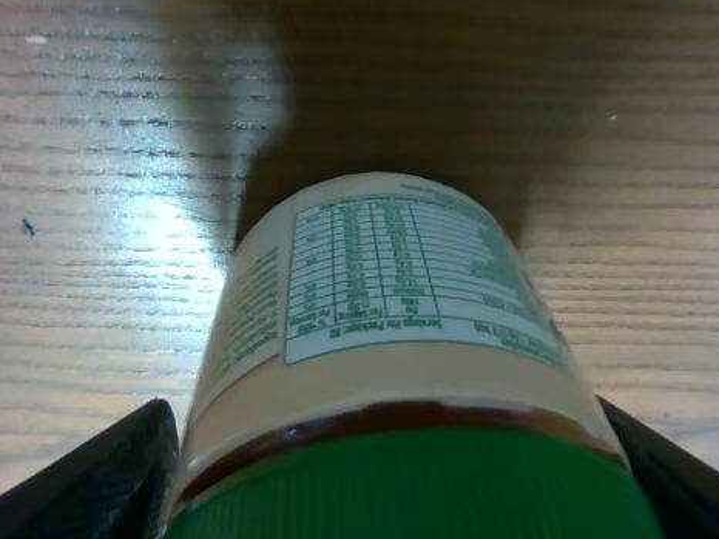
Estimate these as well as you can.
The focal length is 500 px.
State the distance between the gripper fingertips and the jar located at (386, 337). (in mm) Looks like 41 mm.
